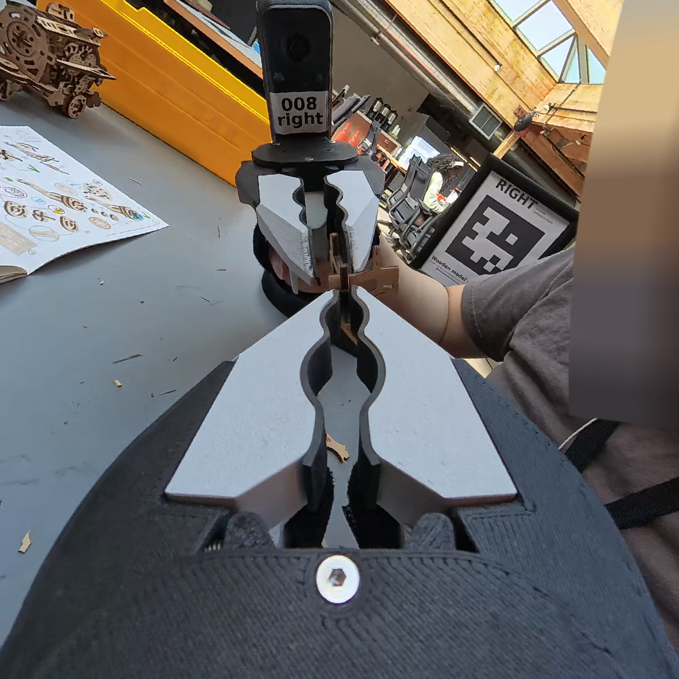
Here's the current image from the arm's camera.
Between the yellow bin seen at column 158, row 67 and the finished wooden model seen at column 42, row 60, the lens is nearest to the finished wooden model.
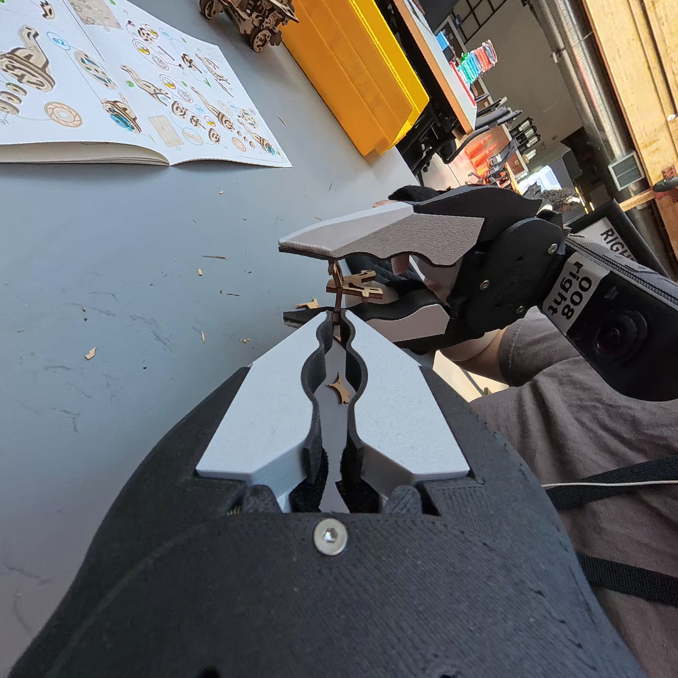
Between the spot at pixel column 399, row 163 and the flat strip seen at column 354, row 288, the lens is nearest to the flat strip seen at column 354, row 288.
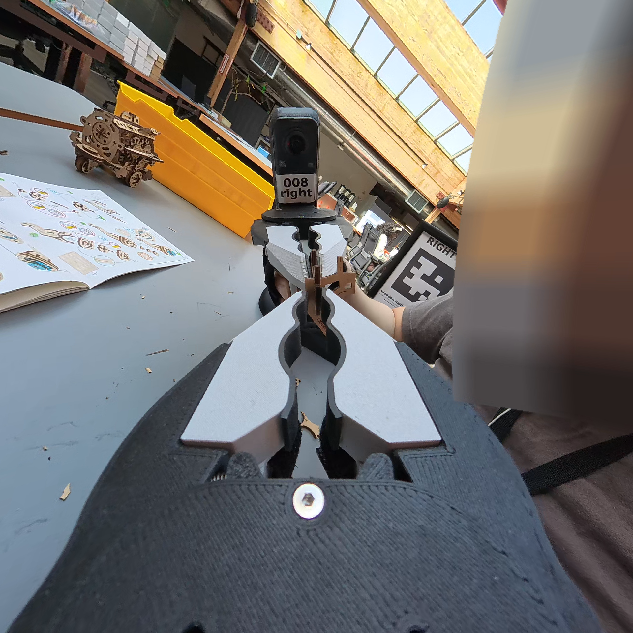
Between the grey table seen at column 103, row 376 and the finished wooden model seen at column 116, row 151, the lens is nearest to the grey table.
